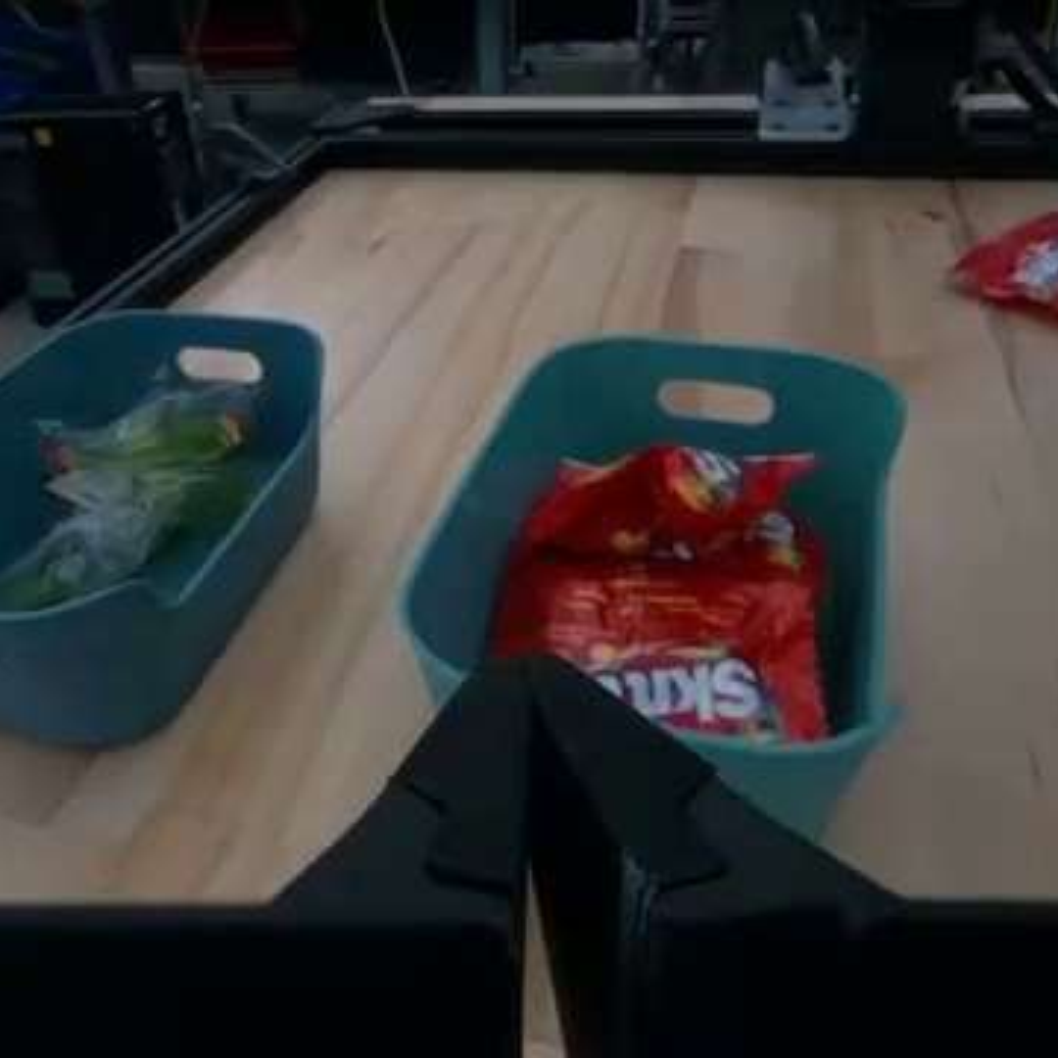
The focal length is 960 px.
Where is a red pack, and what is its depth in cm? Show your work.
Location: (671, 612)
Opposite edges: (504, 595), (818, 595)
Size in pixels = 818 - 504 = 314 px
Physical size ≈ 7.8 cm
Depth = focal length · physical size / size in pixels = 960 · 7.8 / 314 = 23.8 cm
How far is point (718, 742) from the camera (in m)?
0.173
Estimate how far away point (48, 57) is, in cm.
305.9
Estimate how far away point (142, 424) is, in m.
0.309
